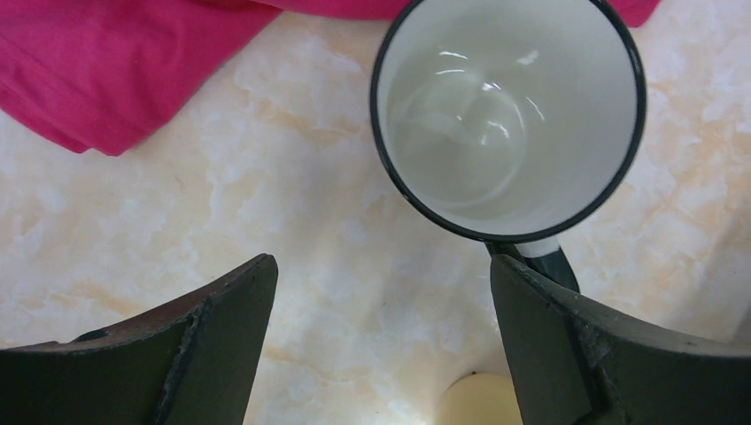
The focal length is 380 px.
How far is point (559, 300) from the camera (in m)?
0.10
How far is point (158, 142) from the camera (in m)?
0.21
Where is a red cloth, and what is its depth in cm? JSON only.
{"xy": [108, 61], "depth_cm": 18.8}
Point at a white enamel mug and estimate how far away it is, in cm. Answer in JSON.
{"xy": [509, 88], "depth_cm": 19.9}
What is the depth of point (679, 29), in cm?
21.2
